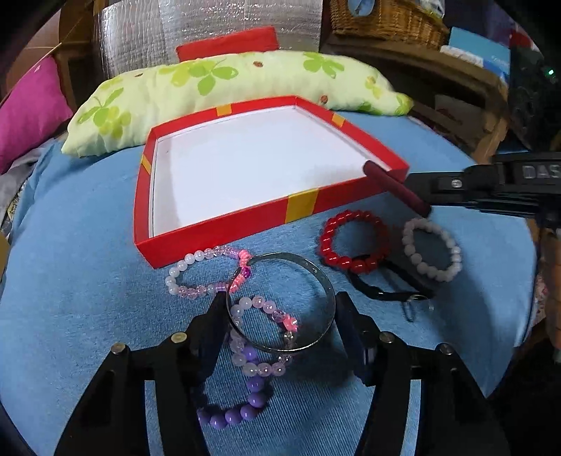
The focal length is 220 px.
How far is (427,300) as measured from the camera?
0.426 ft

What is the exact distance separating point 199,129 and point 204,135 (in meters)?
0.030

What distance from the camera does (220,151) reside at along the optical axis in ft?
0.804

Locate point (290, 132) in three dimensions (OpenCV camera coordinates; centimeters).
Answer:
(1.4, -15.4, 28.0)

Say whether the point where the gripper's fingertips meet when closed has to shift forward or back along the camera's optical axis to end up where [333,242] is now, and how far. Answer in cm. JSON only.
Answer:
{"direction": "forward", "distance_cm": 3.1}

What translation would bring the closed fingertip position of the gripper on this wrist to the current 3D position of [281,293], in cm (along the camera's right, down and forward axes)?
(0.1, -0.1, 0.6)

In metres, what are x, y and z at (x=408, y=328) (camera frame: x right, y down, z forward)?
(0.086, 0.059, 0.118)

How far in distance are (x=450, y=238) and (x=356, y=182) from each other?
0.110 meters

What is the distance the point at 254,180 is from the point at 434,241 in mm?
185

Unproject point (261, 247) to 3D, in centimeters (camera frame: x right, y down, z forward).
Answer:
(-1.4, 0.5, 15.9)

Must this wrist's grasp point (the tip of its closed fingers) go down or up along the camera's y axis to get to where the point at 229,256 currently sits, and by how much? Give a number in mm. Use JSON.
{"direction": "up", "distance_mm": 23}

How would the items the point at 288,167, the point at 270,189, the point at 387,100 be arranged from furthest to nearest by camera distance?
the point at 387,100 > the point at 288,167 > the point at 270,189

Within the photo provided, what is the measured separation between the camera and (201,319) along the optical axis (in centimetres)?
9.0

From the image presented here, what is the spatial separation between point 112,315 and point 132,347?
0.033 meters

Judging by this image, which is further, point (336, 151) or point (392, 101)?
point (392, 101)

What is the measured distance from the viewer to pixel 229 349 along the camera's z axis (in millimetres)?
113

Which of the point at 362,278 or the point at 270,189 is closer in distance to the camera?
the point at 362,278

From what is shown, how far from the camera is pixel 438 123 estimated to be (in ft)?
1.849

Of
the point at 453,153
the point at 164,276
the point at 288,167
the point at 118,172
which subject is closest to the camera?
the point at 164,276

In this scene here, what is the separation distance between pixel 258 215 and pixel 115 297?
131 mm

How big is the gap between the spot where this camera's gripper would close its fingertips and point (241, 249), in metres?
0.046

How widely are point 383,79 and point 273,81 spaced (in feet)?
1.280

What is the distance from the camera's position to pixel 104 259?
0.147 metres

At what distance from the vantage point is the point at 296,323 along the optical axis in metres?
0.122

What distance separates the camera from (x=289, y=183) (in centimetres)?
20.2

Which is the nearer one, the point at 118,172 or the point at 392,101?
the point at 118,172

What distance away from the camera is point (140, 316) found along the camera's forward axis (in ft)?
0.393
